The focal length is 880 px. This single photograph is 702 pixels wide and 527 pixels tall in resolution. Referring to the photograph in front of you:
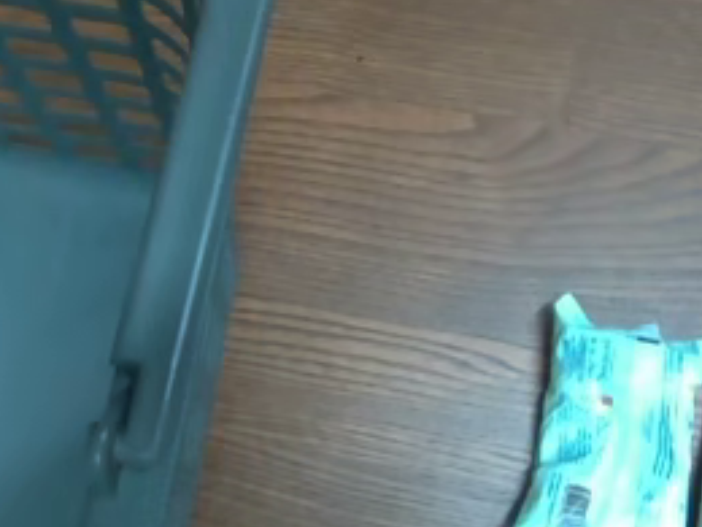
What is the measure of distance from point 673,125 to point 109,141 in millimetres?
300

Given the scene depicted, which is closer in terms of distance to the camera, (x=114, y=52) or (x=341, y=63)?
(x=114, y=52)

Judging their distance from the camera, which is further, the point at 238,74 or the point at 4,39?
the point at 4,39

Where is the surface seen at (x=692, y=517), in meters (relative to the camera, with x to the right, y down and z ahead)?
(0.159, 0.118, 0.417)

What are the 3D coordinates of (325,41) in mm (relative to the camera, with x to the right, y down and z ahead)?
(-15, -127, 499)

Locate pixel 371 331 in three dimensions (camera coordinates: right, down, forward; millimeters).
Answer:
(10, 35, 459)

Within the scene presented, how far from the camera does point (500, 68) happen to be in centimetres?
49.3

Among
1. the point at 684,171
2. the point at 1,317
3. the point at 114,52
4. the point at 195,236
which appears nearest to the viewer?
the point at 195,236

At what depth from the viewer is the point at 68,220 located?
1.472 feet

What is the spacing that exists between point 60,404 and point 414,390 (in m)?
0.177

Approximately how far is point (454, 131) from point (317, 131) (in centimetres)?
7.6

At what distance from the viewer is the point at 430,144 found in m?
0.483

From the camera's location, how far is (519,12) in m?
0.501

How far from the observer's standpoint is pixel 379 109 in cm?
48.8

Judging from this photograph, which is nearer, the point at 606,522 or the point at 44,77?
the point at 44,77

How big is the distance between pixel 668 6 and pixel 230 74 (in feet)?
1.263

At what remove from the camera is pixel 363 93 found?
491 mm

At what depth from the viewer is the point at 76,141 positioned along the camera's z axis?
423mm

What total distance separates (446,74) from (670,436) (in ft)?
0.732

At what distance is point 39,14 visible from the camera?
31.6 centimetres

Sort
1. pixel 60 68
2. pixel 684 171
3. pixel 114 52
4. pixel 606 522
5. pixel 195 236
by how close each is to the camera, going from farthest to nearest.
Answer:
pixel 684 171, pixel 606 522, pixel 60 68, pixel 114 52, pixel 195 236

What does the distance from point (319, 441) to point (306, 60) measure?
21.1 centimetres

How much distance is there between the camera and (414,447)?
17.54 inches
